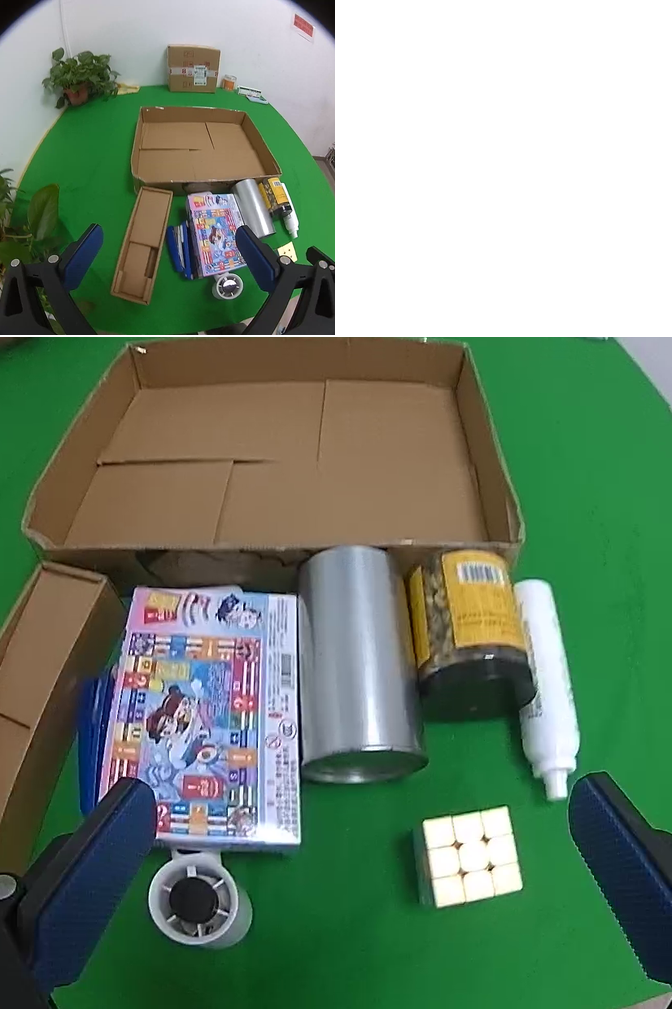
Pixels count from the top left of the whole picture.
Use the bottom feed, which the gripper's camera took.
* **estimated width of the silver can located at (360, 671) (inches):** 2.7
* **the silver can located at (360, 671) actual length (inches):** 6.2
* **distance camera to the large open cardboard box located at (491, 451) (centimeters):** 43.9
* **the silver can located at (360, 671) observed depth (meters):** 0.300
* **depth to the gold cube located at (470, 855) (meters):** 0.274
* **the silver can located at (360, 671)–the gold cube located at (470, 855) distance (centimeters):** 13.0
